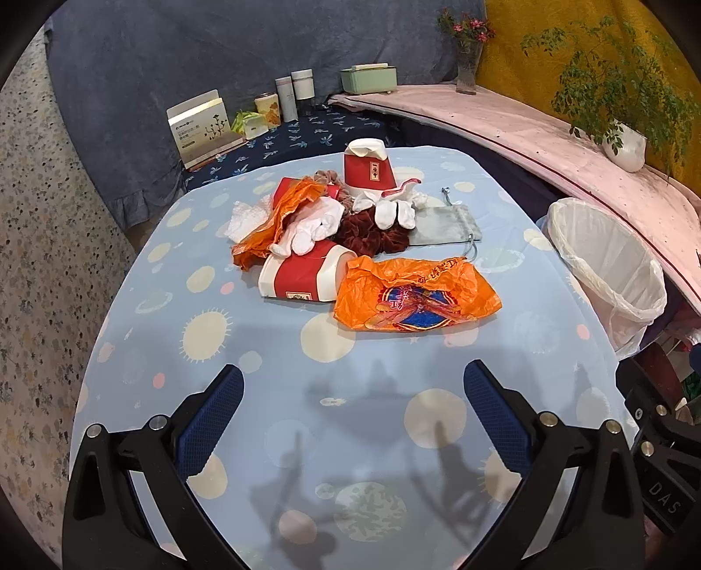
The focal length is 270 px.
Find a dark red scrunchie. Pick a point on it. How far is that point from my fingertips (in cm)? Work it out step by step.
Where the fingertips would meet: pixel (351, 355), depth ≈ 13.1 cm
Dark red scrunchie: pixel (368, 235), depth ≈ 28.9 cm
Ahead = object depth − fingertip depth = 28.9 − 13.1 = 15.8 cm
Right of the fingertips ≈ 1.8 cm
Down from the fingertips ≈ -8.8 cm
Straight-line distance = √(ahead² + right² + down²) = √(15.8² + 1.8² + (-8.8)²) = 18.2 cm
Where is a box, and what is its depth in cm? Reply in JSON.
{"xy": [204, 127], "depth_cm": 73.0}
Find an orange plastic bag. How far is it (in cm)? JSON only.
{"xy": [416, 296], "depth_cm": 25.1}
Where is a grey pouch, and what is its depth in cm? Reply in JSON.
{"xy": [443, 226], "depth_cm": 31.8}
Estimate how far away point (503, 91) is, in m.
0.89
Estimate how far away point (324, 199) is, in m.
0.32
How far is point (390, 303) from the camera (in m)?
0.25
